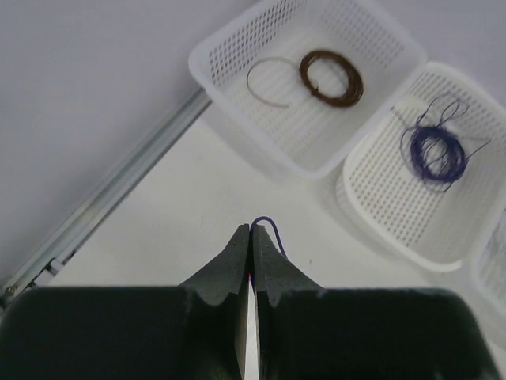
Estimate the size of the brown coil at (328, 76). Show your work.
True size ≈ 13.3 cm
Edge pixels: (302, 61), (361, 95)
Size in pixels = sqrt((361 - 302)^2 + (95 - 61)^2) = 68 px
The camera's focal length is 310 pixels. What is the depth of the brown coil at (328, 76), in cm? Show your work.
Depth = focal length * true size / size in pixels = 310 * 13.3 / 68 = 60.6 cm
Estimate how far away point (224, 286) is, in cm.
7.6
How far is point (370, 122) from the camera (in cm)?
47.1
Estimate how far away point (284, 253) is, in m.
0.493
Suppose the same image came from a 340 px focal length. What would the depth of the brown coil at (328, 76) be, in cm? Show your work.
Depth = focal length * true size / size in pixels = 340 * 13.3 / 68 = 66.5 cm
